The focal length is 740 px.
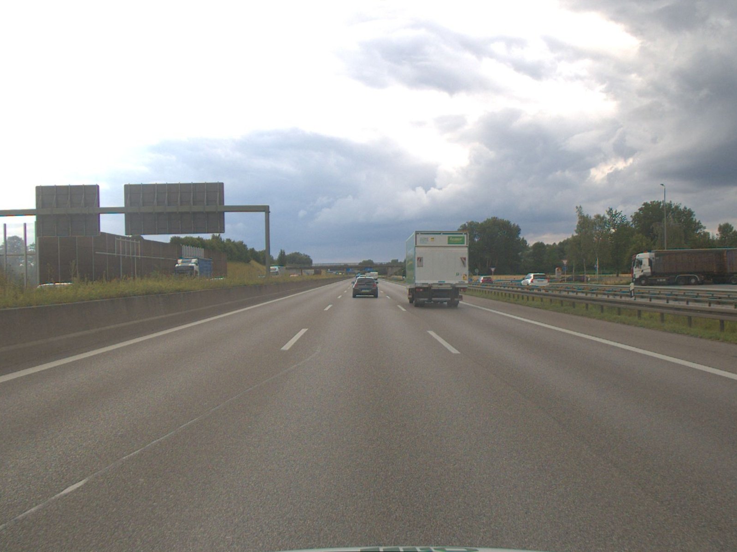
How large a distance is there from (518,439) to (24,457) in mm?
4326

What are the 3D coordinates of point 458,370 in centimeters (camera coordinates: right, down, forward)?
(145, 145, 1194)

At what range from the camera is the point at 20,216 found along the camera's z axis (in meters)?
65.2

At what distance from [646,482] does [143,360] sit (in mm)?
9902

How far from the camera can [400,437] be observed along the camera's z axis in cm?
698

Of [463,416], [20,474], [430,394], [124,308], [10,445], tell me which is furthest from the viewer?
[124,308]

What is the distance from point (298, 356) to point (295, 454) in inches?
300

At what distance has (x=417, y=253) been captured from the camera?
33.6 metres

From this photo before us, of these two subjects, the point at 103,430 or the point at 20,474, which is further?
the point at 103,430

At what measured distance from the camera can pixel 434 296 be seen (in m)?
34.1

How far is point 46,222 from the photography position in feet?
216

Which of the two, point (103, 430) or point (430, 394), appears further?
point (430, 394)

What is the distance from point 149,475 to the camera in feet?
18.5

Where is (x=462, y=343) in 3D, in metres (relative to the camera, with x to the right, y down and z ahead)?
(2.11, 1.44, 16.60)

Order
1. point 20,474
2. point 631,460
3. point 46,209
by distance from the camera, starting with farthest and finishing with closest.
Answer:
point 46,209 > point 631,460 > point 20,474

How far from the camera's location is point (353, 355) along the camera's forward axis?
14115 mm

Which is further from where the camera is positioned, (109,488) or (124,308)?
(124,308)

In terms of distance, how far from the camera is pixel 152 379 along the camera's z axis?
10898 mm

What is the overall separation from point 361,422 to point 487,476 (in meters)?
2.27

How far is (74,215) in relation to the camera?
66.0m

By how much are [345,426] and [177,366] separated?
18.9 feet

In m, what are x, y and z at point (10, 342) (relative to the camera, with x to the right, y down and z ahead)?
(-6.06, 1.06, 12.68)

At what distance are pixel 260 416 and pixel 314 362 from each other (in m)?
4.89
